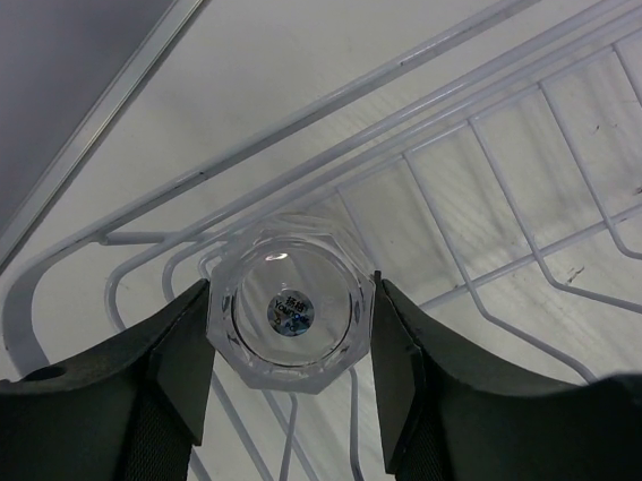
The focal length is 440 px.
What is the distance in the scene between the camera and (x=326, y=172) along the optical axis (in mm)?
208

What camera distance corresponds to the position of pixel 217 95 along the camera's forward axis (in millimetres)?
212

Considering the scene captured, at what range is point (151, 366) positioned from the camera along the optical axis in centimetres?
8.8

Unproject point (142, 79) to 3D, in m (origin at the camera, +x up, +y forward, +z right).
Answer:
(0.080, 0.216, -0.089)

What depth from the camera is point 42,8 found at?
7.42 inches

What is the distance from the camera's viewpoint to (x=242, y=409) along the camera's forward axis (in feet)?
0.746

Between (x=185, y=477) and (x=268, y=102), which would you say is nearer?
(x=185, y=477)

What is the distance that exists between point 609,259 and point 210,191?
18.8cm

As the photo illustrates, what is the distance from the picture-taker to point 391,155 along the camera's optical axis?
0.204 metres

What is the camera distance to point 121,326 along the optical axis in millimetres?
232

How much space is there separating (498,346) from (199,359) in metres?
0.147

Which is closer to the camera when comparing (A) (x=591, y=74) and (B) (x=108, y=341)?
(B) (x=108, y=341)

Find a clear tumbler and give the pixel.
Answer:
(290, 305)

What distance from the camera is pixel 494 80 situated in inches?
7.63

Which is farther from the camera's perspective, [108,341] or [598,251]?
[598,251]

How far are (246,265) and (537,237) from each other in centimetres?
13.7

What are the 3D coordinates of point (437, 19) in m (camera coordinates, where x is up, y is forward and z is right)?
(0.098, 0.195, 0.052)

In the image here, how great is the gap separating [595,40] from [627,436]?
0.207 metres
